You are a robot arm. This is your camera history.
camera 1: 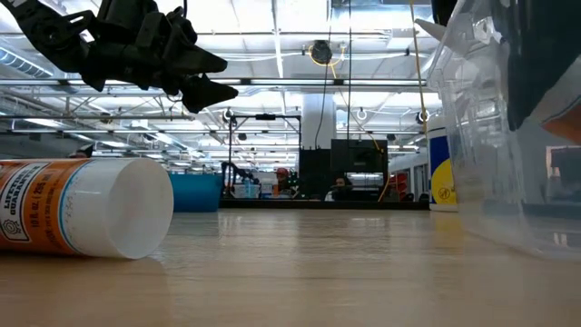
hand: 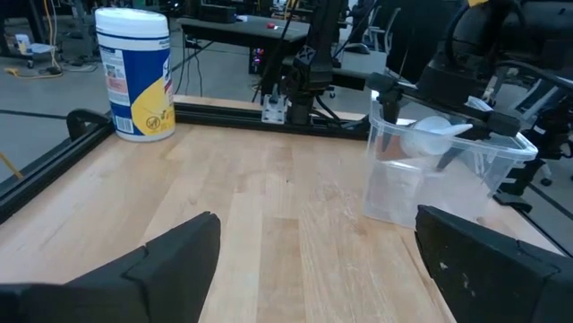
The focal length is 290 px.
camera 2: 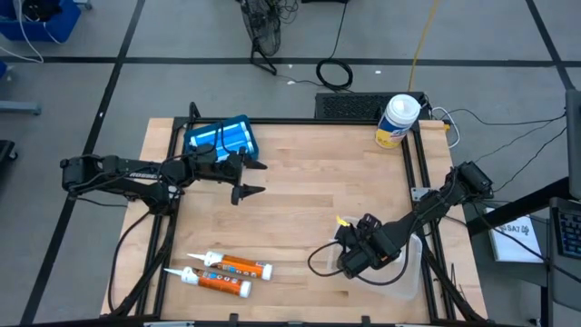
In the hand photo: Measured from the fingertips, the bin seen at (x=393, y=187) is 31 cm away.
